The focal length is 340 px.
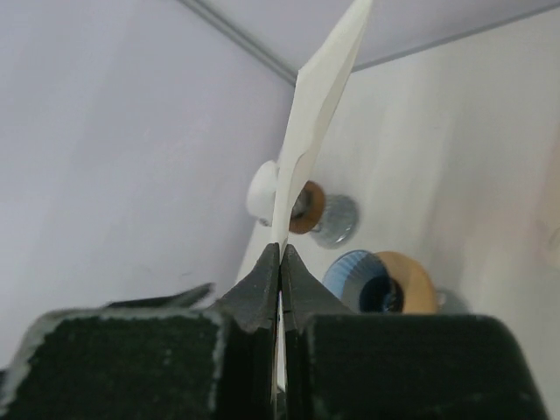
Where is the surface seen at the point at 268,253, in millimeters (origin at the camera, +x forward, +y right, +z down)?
(127, -6, 15)

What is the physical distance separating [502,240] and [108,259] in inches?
29.00

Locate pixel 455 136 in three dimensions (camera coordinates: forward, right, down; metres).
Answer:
(0.546, 0.275, -0.122)

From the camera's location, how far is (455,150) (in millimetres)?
538

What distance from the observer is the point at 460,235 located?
487mm

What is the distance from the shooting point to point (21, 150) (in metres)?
0.63

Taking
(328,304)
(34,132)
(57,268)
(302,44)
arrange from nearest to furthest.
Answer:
(328,304)
(34,132)
(57,268)
(302,44)

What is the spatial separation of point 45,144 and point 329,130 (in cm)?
58.9

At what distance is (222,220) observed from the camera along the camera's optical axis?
0.89 metres

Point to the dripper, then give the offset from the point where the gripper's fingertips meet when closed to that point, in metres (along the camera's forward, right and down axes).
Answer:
(367, 282), offset (0.255, 0.100, 0.066)

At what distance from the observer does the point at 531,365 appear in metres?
0.38

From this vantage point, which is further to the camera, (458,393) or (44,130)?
(44,130)

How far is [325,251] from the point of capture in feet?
2.23

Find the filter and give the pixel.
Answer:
(319, 114)

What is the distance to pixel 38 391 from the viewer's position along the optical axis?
1.17 inches

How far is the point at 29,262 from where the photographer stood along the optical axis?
0.66 metres

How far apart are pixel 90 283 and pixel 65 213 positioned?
0.514ft

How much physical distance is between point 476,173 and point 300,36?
0.51m

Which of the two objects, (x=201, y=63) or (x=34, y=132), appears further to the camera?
(x=201, y=63)
